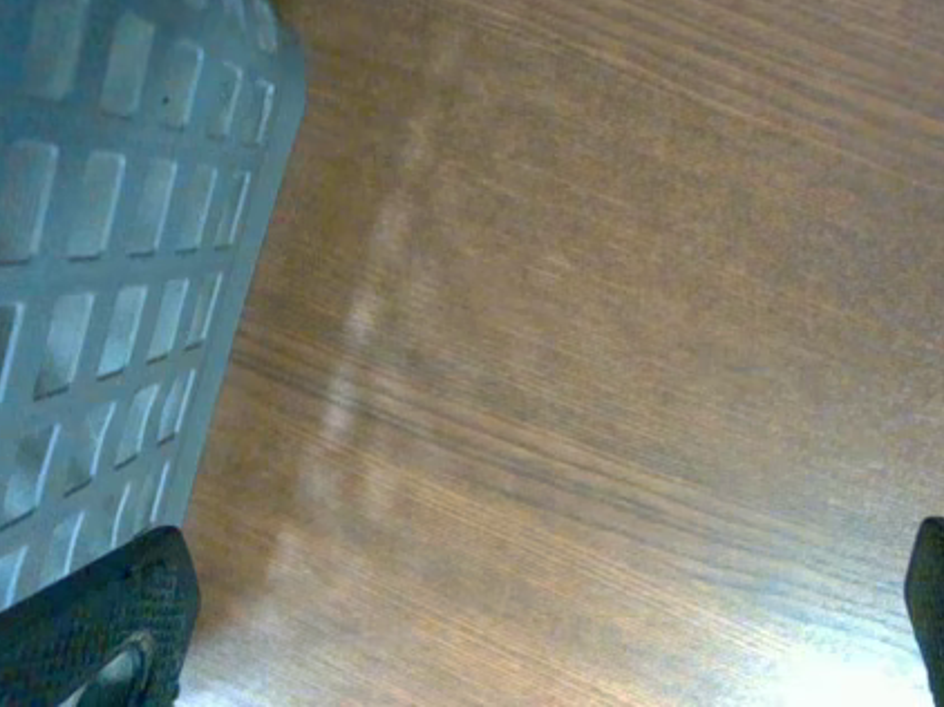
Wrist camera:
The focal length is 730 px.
Prompt: What distance is the grey basket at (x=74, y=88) from the robot's fingertips, in m? Use a full sentence.
Response: The distance from the fingertips to the grey basket is 0.149 m.

